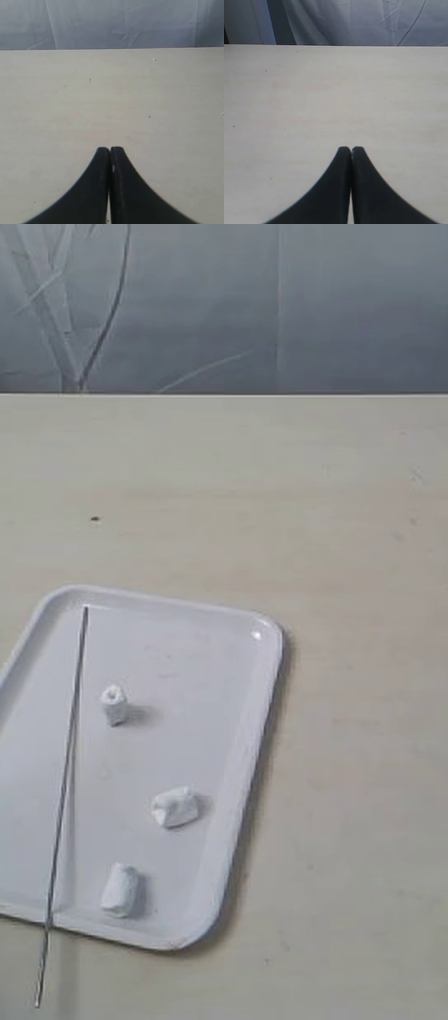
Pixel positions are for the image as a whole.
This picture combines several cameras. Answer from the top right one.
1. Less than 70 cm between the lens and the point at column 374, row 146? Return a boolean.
True
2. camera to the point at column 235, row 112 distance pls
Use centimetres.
About 43.1 cm.
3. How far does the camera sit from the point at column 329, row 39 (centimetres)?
That's 82.5 cm.
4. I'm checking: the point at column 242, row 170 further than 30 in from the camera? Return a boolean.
False
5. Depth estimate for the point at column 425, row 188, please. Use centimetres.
That's 28.9 cm.
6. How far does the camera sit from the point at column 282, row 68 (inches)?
The depth is 22.0 in.
